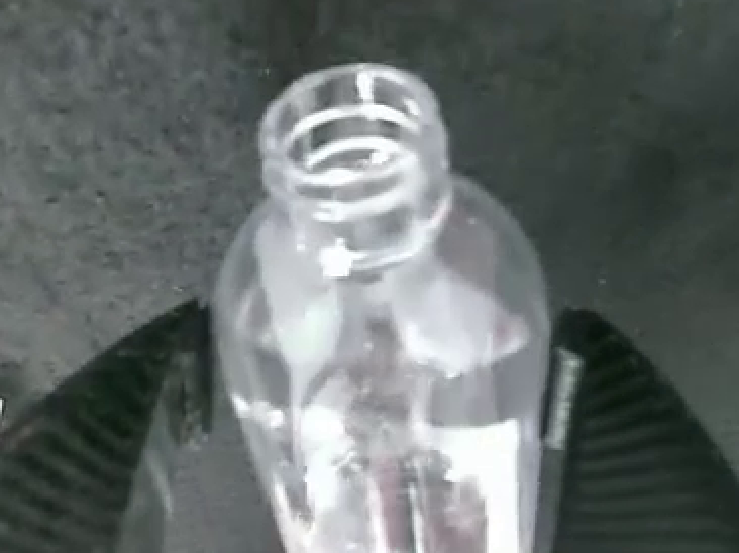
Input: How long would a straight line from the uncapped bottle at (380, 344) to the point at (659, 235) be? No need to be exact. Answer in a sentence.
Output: The real-world distance between the uncapped bottle at (380, 344) and the point at (659, 235) is approximately 0.05 m.
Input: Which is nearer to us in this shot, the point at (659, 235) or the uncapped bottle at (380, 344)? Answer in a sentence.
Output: Checking the point at (659, 235) against the uncapped bottle at (380, 344), the one with less depth is the uncapped bottle at (380, 344).
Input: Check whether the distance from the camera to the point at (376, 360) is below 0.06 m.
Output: Nope.
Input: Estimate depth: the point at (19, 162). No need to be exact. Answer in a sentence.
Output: The distance between the lens and the point at (19, 162) is 0.13 m.
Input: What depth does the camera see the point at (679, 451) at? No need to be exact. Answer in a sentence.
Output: In camera coordinates, the point at (679, 451) has a depth of 0.10 m.
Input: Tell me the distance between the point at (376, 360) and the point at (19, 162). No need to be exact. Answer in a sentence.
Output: A straight line from the point at (376, 360) to the point at (19, 162) would be 0.06 m long.
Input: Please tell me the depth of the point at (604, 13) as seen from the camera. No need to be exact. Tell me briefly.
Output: The depth at the point at (604, 13) is 0.11 m.
